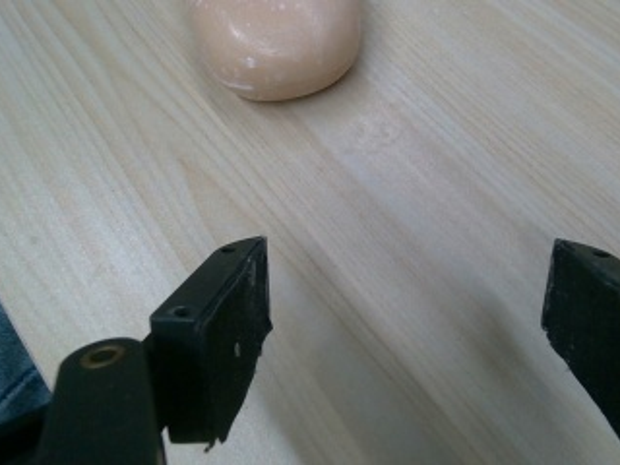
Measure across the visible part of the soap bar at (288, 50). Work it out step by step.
Physical span ≈ 4.9 cm
Edge pixels: (202, 50), (357, 50)
Span in the image = 357 - 202 = 155 px
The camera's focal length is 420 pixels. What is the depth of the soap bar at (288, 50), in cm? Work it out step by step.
Depth = focal length * physical span / span in the image = 420 * 4.9 / 155 = 13.3 cm
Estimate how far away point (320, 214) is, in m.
0.134
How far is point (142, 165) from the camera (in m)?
0.141
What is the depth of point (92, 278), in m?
0.129
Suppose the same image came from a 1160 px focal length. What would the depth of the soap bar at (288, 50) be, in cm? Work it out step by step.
Depth = focal length * physical span / span in the image = 1160 * 4.9 / 155 = 36.7 cm
